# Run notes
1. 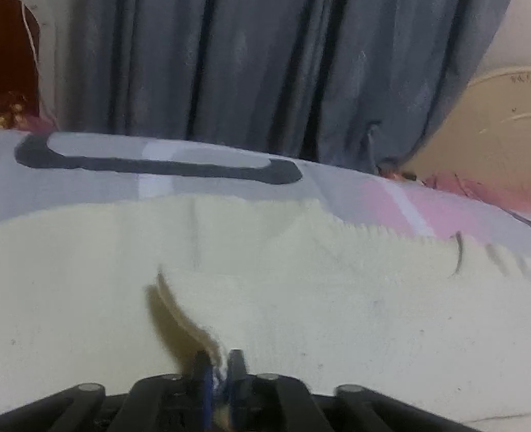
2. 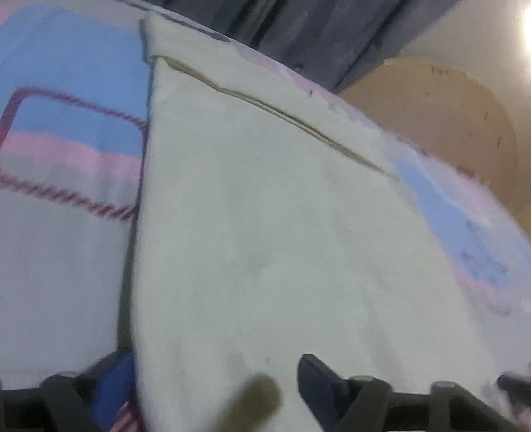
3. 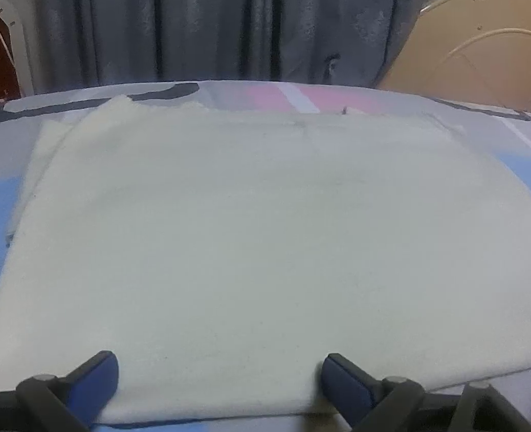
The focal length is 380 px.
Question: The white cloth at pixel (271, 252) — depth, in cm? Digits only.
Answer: 20.5

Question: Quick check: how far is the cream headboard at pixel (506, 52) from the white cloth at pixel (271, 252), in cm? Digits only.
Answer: 178.6

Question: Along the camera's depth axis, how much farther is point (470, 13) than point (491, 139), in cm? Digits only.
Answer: 83.2

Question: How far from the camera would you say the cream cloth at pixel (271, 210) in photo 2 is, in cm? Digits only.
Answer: 26.6

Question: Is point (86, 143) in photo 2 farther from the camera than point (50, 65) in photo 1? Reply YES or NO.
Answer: NO

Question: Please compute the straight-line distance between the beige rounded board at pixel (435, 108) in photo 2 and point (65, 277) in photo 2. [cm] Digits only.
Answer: 202.5

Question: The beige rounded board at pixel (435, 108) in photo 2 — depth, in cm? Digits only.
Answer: 180.9

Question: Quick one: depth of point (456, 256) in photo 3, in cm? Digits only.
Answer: 22.3

